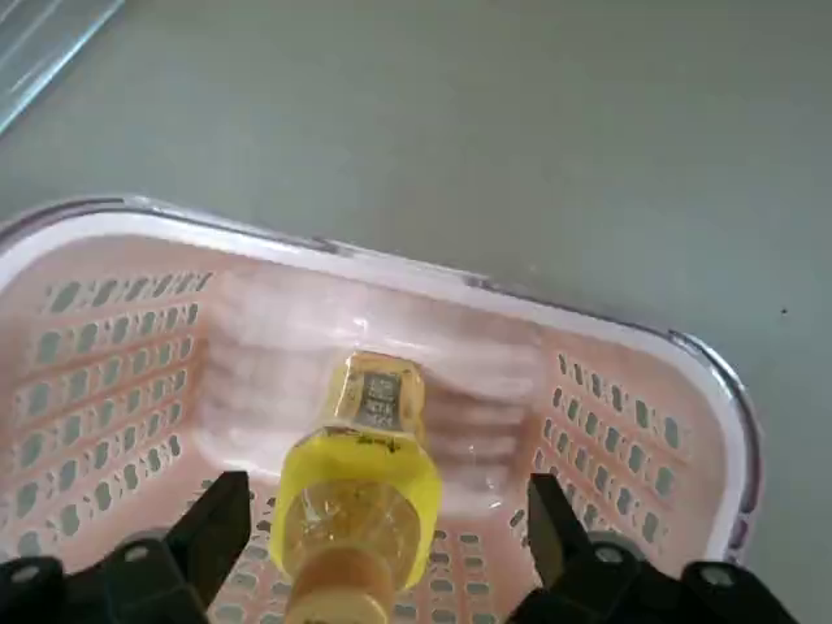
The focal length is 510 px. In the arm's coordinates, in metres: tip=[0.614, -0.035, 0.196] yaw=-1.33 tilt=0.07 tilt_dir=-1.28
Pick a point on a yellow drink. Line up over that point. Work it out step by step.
Yellow drink: pixel (352, 499)
Where the gripper would land: (391, 442)
Gap right in the picture ≈ -0.013 m
Gap up in the picture ≈ -0.009 m
Picture right, in the arm's axes = (cos(yaw), sin(yaw)) = (cos(-1.33), sin(-1.33)) = (0.238, -0.971)
Picture up, in the arm's axes = (-sin(yaw), cos(yaw)) = (0.971, 0.238)
Move = gap right × picture right + gap up × picture up = -0.013 × (0.238, -0.971) + (-0.009) × (0.971, 0.238) = (-0.012, 0.010) m
Target = tip + move = (0.614, -0.035) + (-0.012, 0.010) = (0.602, -0.025) m
Length of the move = √((-0.012)² + 0.010²) = 0.016 m
Lined up already (within 0.02 m)? 0.016 < 0.02, so yes
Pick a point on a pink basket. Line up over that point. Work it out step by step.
Pink basket: pixel (623, 429)
Where the gripper would land: (391, 442)
Gap right in the picture ≈ 0.116 m
Gap up in the picture ≈ -0.016 m (measured in the arm's xy plane; from this camera angle, the point appears above the landing spot)
Picture right, in the arm's axes = (cos(yaw), sin(yaw)) = (cos(-1.33), sin(-1.33)) = (0.238, -0.971)
Picture up, in the arm's axes = (-sin(yaw), cos(yaw)) = (0.971, 0.238)
Move = gap right × picture right + gap up × picture up = 0.116 × (0.238, -0.971) + (-0.016) × (0.971, 0.238) = (0.012, -0.116) m
Target = tip + move = (0.614, -0.035) + (0.012, -0.116) = (0.626, -0.151) m
Length of the move = √(0.012² + (-0.116)²) = 0.117 m
Lined up already (within 0.02 m)? 0.117 ≥ 0.02, so no
